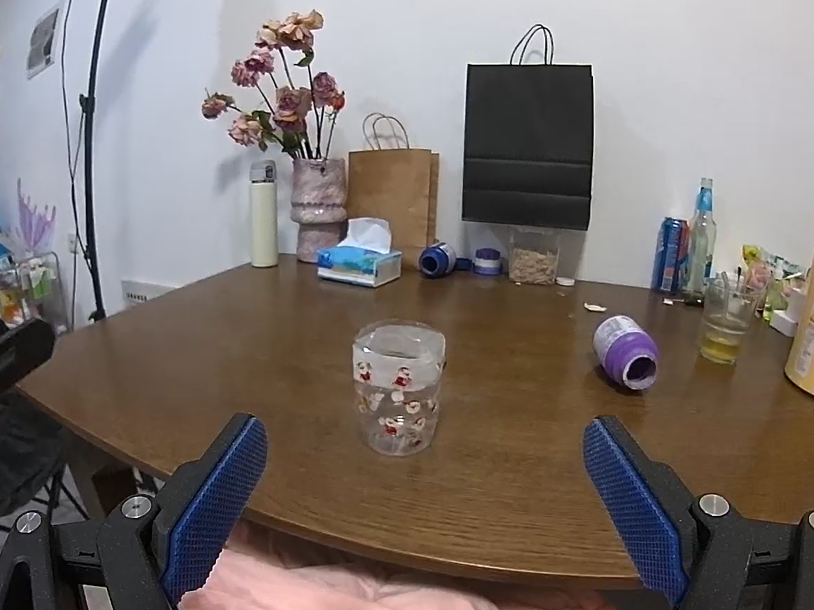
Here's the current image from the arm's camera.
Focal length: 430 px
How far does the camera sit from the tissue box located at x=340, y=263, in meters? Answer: approx. 0.797 meters
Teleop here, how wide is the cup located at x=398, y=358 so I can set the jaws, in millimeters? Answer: approx. 62 millimeters
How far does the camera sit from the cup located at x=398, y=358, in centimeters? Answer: approx. 29.3 centimeters
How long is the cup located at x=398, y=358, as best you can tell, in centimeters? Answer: approx. 10.6 centimeters
